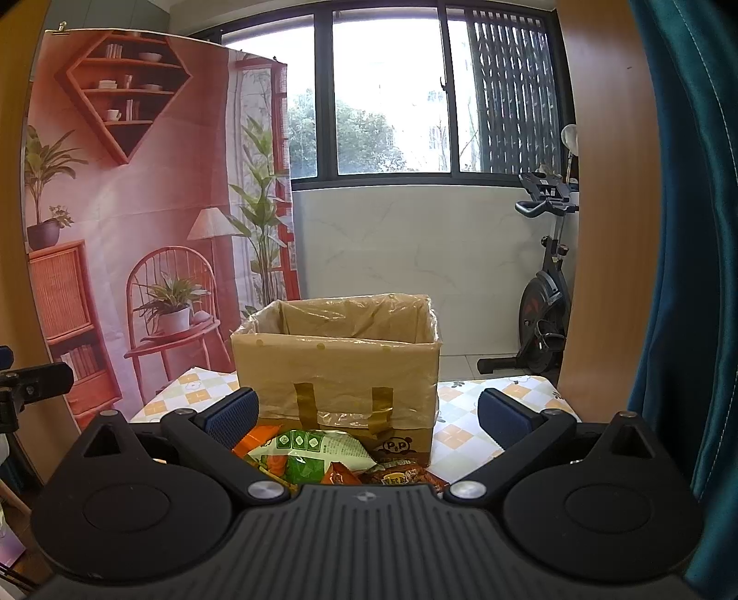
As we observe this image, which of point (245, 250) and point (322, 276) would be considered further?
point (322, 276)

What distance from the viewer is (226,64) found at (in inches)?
44.83

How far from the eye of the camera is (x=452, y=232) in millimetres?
1783

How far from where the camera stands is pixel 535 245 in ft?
5.701

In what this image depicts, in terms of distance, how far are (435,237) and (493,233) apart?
32.0 centimetres

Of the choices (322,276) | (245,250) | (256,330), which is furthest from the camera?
(322,276)

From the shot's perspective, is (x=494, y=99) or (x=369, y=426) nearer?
(x=369, y=426)

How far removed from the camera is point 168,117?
39.24 inches

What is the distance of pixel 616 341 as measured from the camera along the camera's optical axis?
1.579 feet

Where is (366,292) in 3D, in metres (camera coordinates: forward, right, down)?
(1.924, 0.000, -0.073)

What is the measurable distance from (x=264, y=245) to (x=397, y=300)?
42.30 inches

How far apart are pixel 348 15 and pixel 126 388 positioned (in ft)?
7.642

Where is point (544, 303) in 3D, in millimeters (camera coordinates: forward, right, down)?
(1425, 811, -11)

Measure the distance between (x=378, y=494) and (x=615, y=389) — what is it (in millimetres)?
611

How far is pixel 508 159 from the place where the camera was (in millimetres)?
1787

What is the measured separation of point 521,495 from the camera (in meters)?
0.051

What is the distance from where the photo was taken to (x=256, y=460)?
0.373m

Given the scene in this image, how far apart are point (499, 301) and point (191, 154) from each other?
1702 mm

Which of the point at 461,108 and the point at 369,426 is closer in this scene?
the point at 369,426

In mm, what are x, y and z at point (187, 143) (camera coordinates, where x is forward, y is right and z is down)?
(1098, -691, -625)

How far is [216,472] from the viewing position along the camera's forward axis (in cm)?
6.0

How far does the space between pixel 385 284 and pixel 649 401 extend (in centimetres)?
158.5

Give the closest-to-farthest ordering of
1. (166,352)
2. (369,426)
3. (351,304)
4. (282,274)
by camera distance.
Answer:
(369,426) < (351,304) < (166,352) < (282,274)
